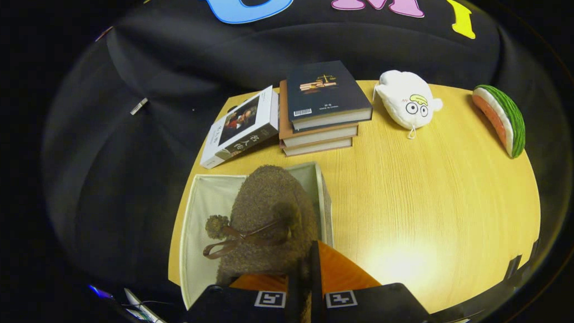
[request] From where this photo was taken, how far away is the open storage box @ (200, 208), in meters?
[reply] 0.258
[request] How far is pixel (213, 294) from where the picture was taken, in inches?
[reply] 2.3
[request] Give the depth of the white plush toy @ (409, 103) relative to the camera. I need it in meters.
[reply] 0.331
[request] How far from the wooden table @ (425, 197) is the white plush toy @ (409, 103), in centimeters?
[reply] 24.7
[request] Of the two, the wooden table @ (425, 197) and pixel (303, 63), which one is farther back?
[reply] pixel (303, 63)
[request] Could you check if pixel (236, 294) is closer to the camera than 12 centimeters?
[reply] Yes
